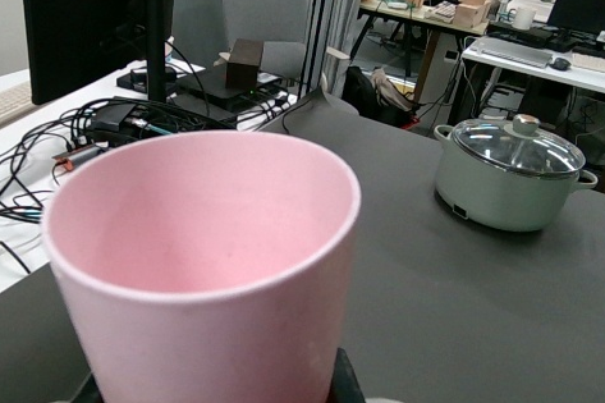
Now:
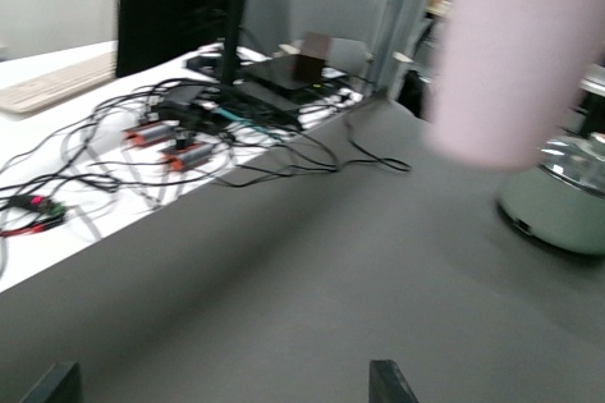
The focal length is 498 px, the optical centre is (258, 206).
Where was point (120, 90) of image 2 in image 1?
[49, 115]
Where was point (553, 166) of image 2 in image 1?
[481, 151]
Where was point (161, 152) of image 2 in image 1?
hidden
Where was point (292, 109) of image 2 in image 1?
[227, 118]
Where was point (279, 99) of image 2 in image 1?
[213, 109]
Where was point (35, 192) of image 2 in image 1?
out of view
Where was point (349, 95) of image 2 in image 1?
[286, 98]
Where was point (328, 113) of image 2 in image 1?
[264, 118]
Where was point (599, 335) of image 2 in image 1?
[537, 311]
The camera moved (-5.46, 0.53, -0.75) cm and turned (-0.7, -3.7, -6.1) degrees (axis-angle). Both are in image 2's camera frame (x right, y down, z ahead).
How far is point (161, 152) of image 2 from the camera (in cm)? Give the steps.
Same point in image 1: hidden, so can't triangulate
Estimated depth: about 97.6 cm
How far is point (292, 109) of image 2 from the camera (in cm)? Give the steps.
Same point in image 1: (227, 118)
Lens distortion: small
Without the rotation = (227, 118) rotated by (0.7, 3.7, 6.1) degrees = (269, 111)
Disparity in x = 269 - 292 = -23 px
Pixels from centre = 269 - 258 = 11 px
Depth = (focal length * move right - pixels from centre * move ahead) / disparity = (498 * (-5.46) - 11 * (-0.75)) / (-23) = (-2719.08 - (-8.25)) / (-23) = -2710.83 / (-23) = 117.9 cm
